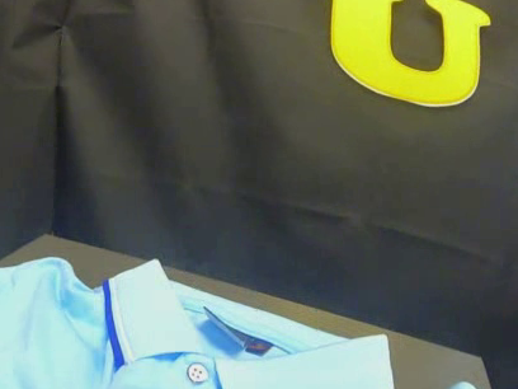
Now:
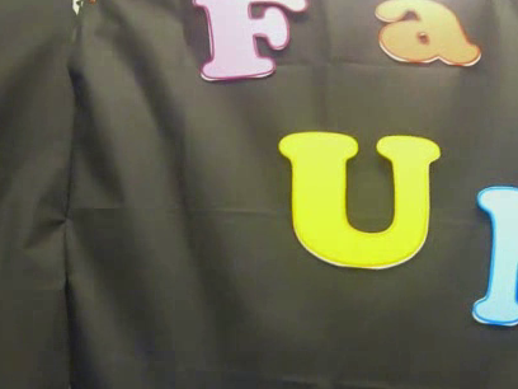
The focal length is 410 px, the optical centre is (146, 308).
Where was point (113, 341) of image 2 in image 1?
[108, 160]
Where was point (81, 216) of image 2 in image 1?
[81, 23]
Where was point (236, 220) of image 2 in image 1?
[265, 33]
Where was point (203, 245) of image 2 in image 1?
[225, 56]
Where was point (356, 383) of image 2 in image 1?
[393, 227]
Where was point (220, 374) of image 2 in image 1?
[235, 203]
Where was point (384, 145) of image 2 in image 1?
out of view
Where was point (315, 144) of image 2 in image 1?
out of view
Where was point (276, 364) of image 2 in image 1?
[303, 194]
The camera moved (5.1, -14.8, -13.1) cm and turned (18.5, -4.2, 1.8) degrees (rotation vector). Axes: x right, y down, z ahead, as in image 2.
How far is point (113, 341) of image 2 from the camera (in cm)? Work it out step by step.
Match in image 1: (108, 160)
Lens distortion: too large to triangulate
Depth ≈ 87.2 cm
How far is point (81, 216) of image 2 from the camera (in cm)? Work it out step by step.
Match in image 1: (81, 23)
Lens distortion: too large to triangulate
Depth ≈ 83.8 cm
